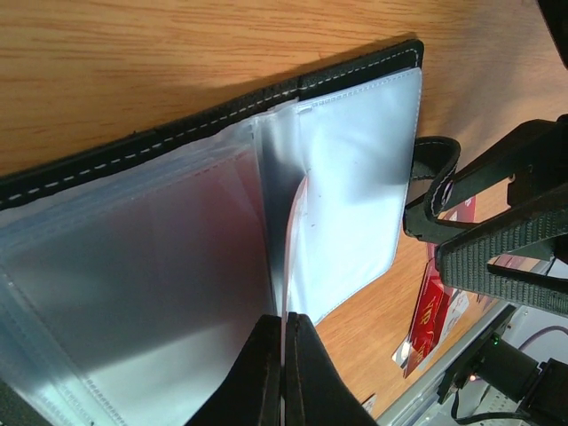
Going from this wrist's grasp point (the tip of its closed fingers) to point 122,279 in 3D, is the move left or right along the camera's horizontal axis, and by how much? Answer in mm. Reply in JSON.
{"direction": "left", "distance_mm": 38}

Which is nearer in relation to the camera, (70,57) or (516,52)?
(70,57)

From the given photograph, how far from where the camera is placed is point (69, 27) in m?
0.061

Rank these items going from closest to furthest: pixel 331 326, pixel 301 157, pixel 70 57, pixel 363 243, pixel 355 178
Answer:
pixel 70 57 → pixel 301 157 → pixel 355 178 → pixel 363 243 → pixel 331 326

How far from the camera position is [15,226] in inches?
2.58

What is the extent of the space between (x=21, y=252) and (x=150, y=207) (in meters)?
0.026

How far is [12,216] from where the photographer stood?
0.065 metres

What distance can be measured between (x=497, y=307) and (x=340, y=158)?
48.6 centimetres

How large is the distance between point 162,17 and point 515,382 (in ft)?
1.822

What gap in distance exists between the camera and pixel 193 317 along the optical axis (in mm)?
105

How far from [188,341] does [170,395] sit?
0.072 feet

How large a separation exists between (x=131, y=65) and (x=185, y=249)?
4.6 cm

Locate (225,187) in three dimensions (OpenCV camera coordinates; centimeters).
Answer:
(-1.5, -0.6, 9.3)

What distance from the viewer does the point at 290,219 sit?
0.354 ft

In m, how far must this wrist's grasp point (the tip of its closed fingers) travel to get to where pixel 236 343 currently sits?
0.038

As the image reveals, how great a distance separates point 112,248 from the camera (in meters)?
0.077

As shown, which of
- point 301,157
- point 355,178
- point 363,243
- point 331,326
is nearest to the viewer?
point 301,157

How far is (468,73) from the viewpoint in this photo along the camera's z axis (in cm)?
15.6

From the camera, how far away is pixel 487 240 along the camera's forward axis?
0.379 ft

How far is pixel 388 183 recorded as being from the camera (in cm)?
13.8

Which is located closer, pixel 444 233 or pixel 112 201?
pixel 112 201

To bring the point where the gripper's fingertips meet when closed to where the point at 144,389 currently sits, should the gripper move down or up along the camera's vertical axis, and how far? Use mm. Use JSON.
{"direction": "down", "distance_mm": 20}

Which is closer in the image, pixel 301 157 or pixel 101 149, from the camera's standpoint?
pixel 101 149

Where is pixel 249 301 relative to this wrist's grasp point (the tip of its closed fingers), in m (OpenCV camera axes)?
(-0.011, -0.002, 0.025)

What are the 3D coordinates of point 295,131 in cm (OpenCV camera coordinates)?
(0.4, -2.2, 9.9)

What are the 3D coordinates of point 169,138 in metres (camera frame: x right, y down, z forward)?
(-0.025, -0.016, 0.079)

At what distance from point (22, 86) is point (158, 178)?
0.029 m
